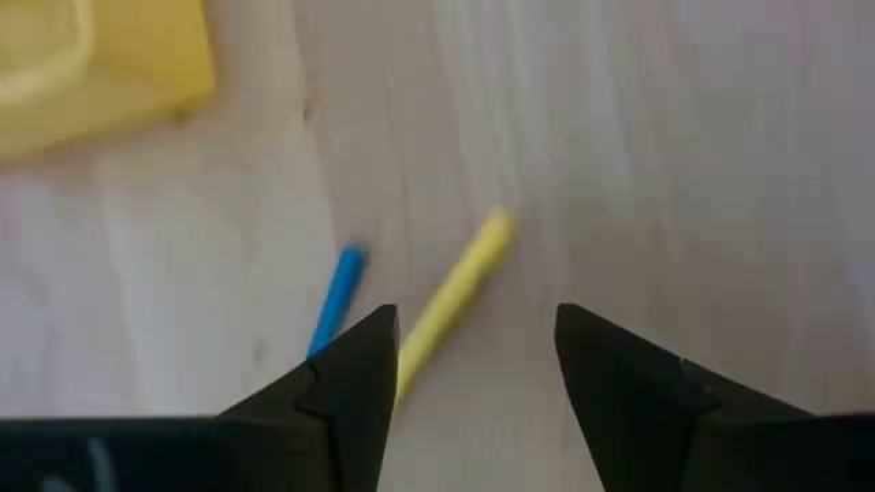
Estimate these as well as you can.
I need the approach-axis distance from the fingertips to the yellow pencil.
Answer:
32 millimetres forward.
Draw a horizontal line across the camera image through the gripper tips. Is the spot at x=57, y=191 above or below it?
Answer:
The spot at x=57, y=191 appears above the gripper tips in the camera image.
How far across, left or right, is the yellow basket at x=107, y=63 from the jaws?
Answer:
Just about 99 millimetres to the left.
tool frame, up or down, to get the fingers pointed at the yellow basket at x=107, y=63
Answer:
Move the gripper up.
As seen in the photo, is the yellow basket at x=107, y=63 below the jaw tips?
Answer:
No.
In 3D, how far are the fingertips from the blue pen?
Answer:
roughly 58 millimetres
